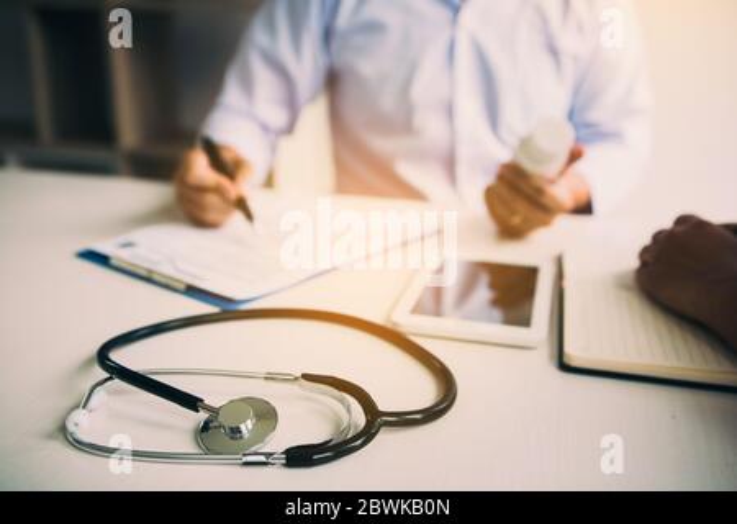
* **real distance the stethoscope at (259, 413) to the stethoscope chest piece at (238, 426) (inches):** 1
* **Euclidean the tablet computer at (480, 302)–the pen at (226, 172) (inches):** 15
* **measured depth of the tablet computer (inches):** 30
* **camera proximity the stethoscope vs the pen at (226, 172):** stethoscope
